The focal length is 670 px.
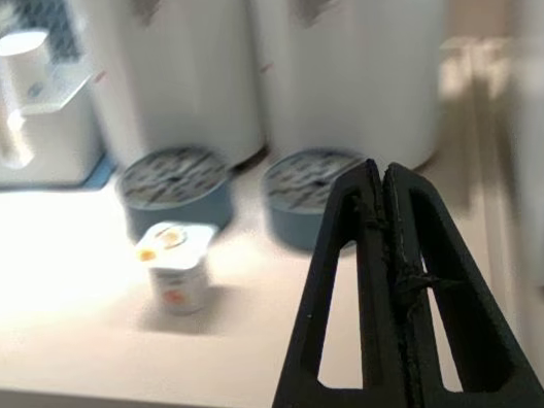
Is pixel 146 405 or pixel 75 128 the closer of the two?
pixel 146 405

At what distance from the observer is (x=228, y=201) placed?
0.717m

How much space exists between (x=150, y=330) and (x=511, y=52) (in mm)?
460

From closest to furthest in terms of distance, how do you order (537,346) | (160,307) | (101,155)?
(537,346) → (160,307) → (101,155)

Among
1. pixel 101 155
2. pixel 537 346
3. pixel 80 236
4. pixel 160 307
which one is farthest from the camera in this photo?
pixel 101 155

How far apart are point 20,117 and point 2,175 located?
0.084 meters

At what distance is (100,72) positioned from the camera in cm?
74.1

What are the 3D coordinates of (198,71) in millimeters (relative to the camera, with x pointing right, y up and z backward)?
(-76, 139, -722)

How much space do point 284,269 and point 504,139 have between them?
1.002 ft

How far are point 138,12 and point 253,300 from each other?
28.9 cm

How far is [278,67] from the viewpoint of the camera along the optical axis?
2.308ft

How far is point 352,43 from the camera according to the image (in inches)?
25.60

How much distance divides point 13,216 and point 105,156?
0.136 metres

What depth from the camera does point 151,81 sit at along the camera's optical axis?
723 millimetres

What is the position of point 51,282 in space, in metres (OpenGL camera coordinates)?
(-0.213, -0.077, -0.673)

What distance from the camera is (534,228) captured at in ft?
1.879

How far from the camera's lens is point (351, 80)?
0.675 metres

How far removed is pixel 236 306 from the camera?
2.016ft

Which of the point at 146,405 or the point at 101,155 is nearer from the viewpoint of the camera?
the point at 146,405

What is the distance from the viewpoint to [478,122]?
804mm

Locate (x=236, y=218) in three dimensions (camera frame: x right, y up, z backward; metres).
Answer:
(-0.036, -0.016, -0.732)

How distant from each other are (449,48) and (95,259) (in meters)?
0.605
